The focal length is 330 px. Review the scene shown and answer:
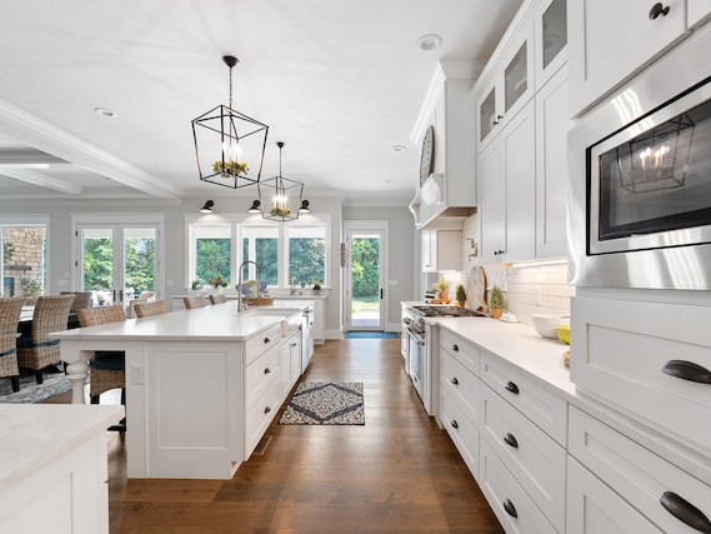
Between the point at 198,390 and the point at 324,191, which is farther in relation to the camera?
the point at 324,191

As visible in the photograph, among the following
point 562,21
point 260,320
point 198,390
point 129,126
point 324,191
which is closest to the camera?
point 562,21

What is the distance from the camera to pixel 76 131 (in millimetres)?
3886

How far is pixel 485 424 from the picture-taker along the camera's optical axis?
5.50 ft

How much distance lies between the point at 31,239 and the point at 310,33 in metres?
7.82

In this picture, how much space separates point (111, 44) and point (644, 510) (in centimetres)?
363

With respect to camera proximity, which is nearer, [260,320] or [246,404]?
[246,404]

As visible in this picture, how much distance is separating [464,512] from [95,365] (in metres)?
2.48

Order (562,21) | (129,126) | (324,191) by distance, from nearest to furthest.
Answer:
(562,21) → (129,126) → (324,191)

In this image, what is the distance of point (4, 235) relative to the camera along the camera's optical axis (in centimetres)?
669

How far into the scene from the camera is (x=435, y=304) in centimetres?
397

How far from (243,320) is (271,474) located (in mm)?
1070

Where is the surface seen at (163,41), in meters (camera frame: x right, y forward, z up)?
(-1.36, 2.34, 1.60)

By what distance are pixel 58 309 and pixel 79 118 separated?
2123 mm

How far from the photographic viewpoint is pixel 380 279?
7.12 m

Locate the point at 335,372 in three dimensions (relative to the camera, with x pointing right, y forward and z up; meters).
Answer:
(-0.25, 4.14, -1.32)

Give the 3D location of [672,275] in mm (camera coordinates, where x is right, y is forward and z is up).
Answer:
(661, 679, -18)

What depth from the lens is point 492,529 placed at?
1.60m

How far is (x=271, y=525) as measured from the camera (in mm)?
1624

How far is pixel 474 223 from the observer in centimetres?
342

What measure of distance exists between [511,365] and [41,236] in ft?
29.4

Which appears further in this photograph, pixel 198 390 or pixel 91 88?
pixel 91 88

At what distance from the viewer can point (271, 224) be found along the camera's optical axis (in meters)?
6.65
